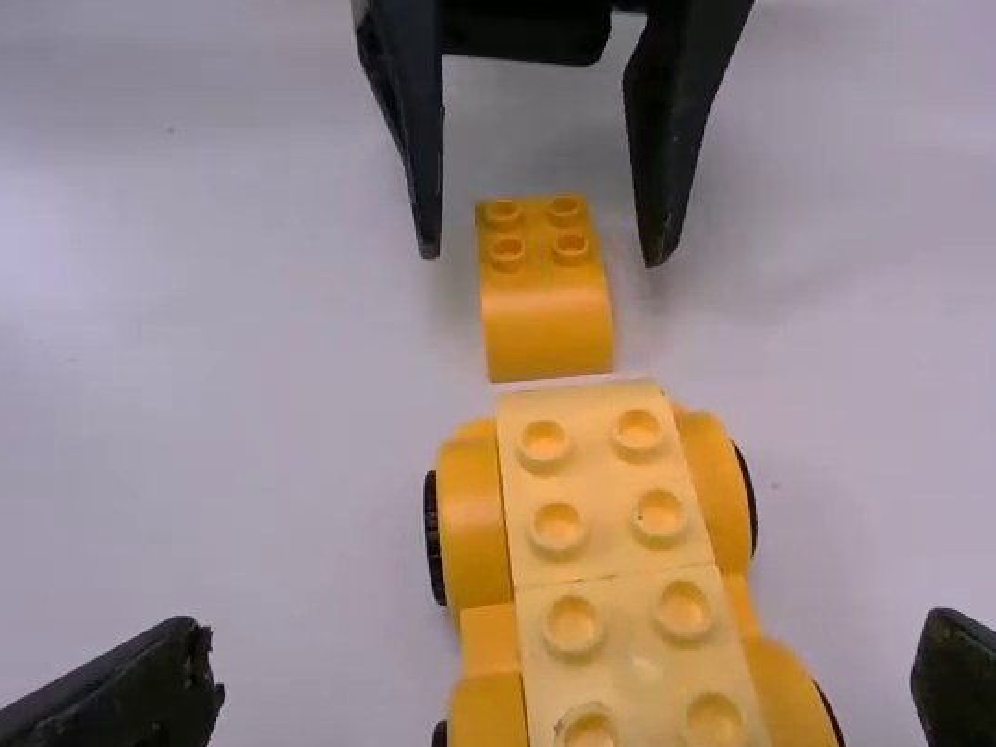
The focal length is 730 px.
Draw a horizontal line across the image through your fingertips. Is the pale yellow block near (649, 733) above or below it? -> The pale yellow block near (649, 733) appears below the fingertips in the image.
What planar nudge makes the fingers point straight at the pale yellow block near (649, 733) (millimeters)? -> That's 11 mm right and 10 mm down.
